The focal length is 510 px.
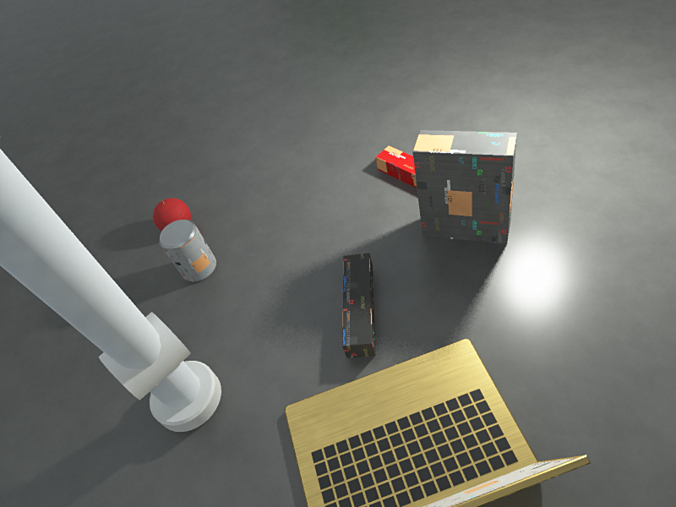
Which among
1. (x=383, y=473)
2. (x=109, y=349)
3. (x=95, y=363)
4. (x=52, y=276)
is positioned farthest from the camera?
(x=95, y=363)

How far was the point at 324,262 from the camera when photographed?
0.99 m

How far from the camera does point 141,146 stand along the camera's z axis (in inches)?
54.38

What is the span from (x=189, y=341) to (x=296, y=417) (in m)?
0.27

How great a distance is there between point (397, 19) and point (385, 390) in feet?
3.92

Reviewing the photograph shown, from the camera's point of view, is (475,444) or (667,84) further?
(667,84)

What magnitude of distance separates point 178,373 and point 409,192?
0.58 meters

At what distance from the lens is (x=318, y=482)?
714mm

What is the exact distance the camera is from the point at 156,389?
2.465 ft

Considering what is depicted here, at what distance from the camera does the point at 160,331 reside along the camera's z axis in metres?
0.71

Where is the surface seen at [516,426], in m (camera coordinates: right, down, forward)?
(0.247, 0.239, 0.709)

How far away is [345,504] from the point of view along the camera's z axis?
688mm

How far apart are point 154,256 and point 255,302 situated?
0.946 feet

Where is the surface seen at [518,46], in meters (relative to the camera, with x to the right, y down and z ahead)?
(0.465, -0.533, 1.321)

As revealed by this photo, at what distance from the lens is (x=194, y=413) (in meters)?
0.80

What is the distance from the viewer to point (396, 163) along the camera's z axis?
1.07 meters

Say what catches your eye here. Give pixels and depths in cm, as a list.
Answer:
- laptop (416,438): 72.6 cm
- box (358,307): 85.7 cm
- can (188,250): 95.4 cm

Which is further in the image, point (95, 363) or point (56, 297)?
point (95, 363)
